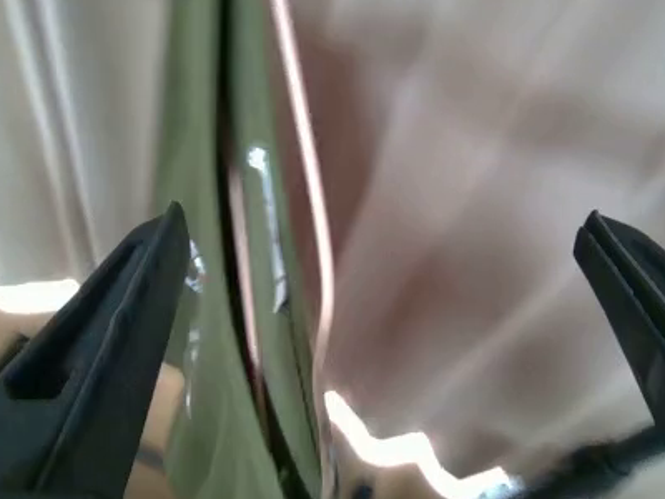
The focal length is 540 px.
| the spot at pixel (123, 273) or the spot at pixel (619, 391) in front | the spot at pixel (123, 273) |
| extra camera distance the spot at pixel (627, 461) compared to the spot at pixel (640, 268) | 202 mm |
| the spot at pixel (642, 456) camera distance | 321 mm |
